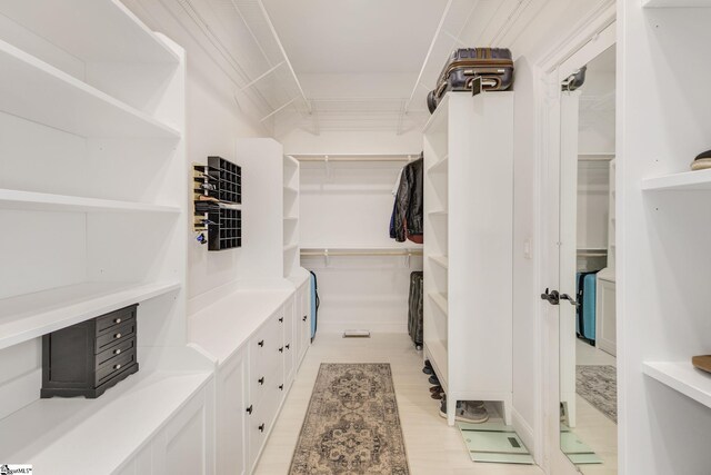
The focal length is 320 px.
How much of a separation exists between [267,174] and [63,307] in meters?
2.06

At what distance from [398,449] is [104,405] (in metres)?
1.57

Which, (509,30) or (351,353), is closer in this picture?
(509,30)

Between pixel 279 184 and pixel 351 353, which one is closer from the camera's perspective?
pixel 279 184

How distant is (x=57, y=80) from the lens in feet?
2.57

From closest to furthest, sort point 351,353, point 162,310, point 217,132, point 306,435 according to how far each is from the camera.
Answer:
point 162,310
point 306,435
point 217,132
point 351,353

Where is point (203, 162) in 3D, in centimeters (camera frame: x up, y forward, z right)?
(51, 223, -104)

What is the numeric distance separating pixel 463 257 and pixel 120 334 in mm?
1826

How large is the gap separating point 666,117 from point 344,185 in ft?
10.9

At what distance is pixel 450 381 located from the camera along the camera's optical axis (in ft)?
6.96

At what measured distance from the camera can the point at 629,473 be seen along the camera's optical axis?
746 millimetres

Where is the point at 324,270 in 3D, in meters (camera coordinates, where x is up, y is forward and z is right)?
(-0.41, 4.00, -0.38)

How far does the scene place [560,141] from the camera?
1.66 meters

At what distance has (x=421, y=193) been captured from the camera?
3.17m

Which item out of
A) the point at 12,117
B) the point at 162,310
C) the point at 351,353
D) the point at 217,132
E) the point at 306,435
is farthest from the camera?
the point at 351,353

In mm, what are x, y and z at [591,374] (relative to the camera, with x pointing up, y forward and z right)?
(-620, 1468, 1071)

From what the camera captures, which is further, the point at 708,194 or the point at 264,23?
the point at 264,23

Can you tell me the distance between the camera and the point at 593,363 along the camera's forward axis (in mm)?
1447

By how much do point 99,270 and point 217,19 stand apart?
78.6 inches

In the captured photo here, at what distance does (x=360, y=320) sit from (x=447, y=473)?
229cm

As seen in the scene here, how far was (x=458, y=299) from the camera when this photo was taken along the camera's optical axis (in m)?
2.11

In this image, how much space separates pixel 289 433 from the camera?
2.09 metres

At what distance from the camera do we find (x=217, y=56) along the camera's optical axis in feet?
7.91
